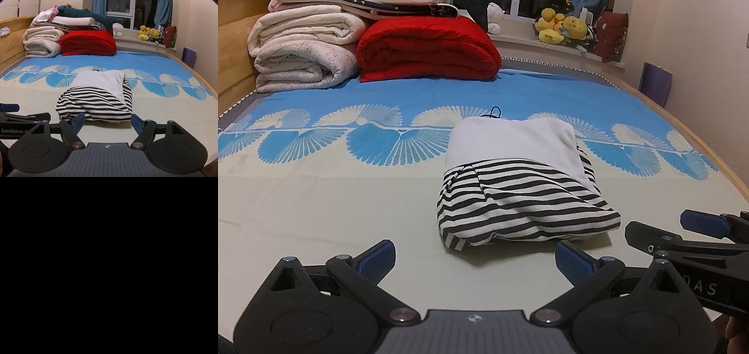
Question: What's the z-distance of the red blanket at (88, 42) from the camera? In millimeters, please. No need to be exact.
Answer: 880mm.

Question: I'd like the distance from the camera to the spot at (165, 90). In millimeters, please. No need to be exact.
Answer: 527mm.

Question: Compute the depth of the folded black-and-white striped garment at (95, 104) in camera coordinates. In millimeters, please. No need to be exact.
Answer: 309mm.

Question: Please report the distance between the lens and the spot at (77, 68). In millimeters, please. No need to be exact.
Answer: 703mm.

Question: Please tell me the depth of the spot at (146, 91) as seen from the camera. In millimeters, please. No need to be exact.
Answer: 510mm.

Question: Would you say the spot at (146, 24) or the plush shark at (90, 16) is farther from the camera?
Answer: The spot at (146, 24).

